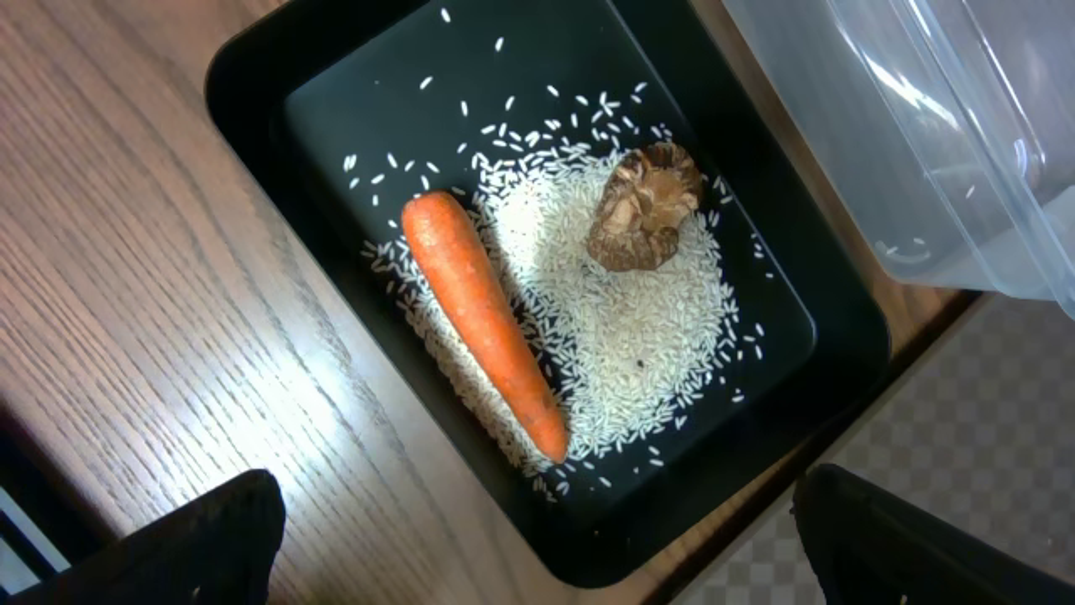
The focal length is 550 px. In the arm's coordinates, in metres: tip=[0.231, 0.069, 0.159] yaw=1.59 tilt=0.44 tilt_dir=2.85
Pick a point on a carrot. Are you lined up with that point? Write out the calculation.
Carrot: at (439, 229)
Spot straight below the gripper: (492, 366)
Gap right in the picture ≈ -0.022 m
Gap up in the picture ≈ 0.058 m
Picture right, in the arm's axes = (cos(yaw), sin(yaw)) = (cos(1.59), sin(1.59)) = (-0.019, 1.000)
Picture up, in the arm's axes = (-sin(yaw), cos(yaw)) = (-1.000, -0.019)
Move = gap right × picture right + gap up × picture up = -0.022 × (-0.019, 1.000) + 0.058 × (-1.000, -0.019) = (-0.058, -0.023) m
Goal = tip + move = (0.231, 0.069) + (-0.058, -0.023) = (0.173, 0.046) m
Distance to move = √((-0.058)² + (-0.023)²) = 0.062 m
Lined up (within 0.02 m)? 0.062 ≥ 0.02, so no
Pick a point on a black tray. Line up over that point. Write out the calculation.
Black tray: at (314, 98)
Spot straight below the gripper: (492, 366)
Gap right in the picture ≈ -0.080 m
Gap up in the picture ≈ 0.120 m
Picture right, in the arm's axes = (cos(yaw), sin(yaw)) = (cos(1.59), sin(1.59)) = (-0.019, 1.000)
Picture up, in the arm's axes = (-sin(yaw), cos(yaw)) = (-1.000, -0.019)
Move = gap right × picture right + gap up × picture up = -0.080 × (-0.019, 1.000) + 0.120 × (-1.000, -0.019) = (-0.118, -0.082) m
Goal = tip + move = (0.231, 0.069) + (-0.118, -0.082) = (0.113, -0.013) m
Distance to move = √((-0.118)² + (-0.082)²) = 0.144 m
Lined up before moving (within 0.02 m)? 0.144 ≥ 0.02, so no
